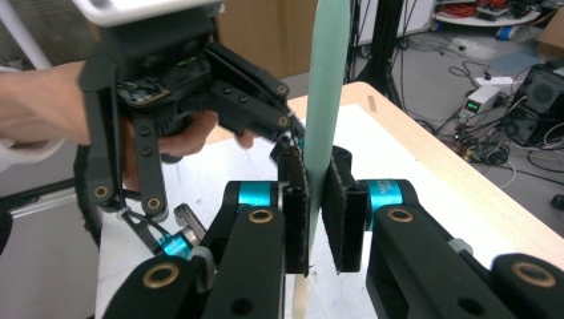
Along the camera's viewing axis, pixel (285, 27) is 69.4 inches out.
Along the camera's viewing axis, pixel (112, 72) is 5.6 inches out.
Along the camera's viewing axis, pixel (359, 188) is 3.2 inches out.
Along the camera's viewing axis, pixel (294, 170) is 3.7 inches out.
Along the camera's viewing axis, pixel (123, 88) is 5.5 inches out.
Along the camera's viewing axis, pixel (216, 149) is 21.2 inches out.
